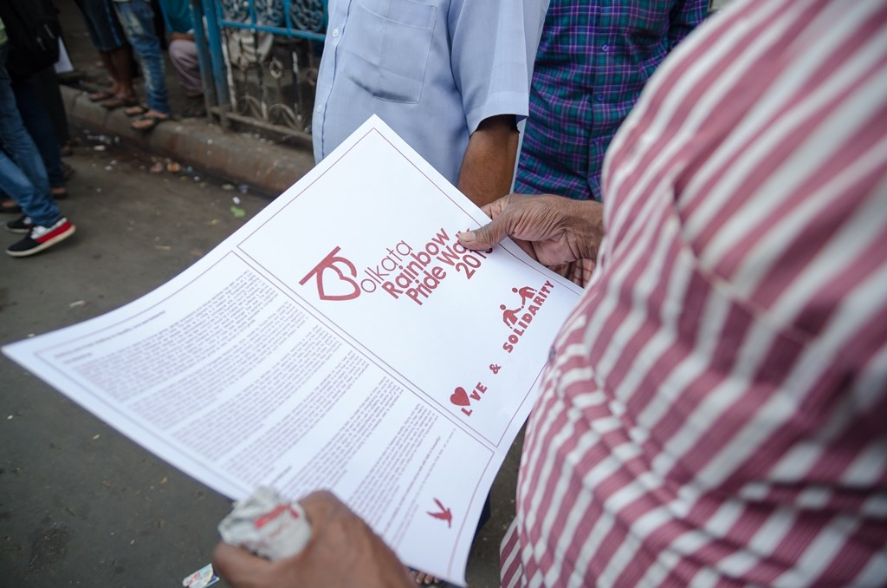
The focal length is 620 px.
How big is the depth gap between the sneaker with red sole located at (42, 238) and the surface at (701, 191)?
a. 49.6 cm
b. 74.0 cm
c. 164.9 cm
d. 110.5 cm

c. 164.9 cm

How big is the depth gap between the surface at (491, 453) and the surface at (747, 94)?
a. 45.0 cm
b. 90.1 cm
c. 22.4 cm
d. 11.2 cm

c. 22.4 cm

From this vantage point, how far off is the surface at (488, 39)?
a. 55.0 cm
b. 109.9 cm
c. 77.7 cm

b. 109.9 cm

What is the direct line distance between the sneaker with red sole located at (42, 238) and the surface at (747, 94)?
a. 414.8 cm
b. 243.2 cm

b. 243.2 cm

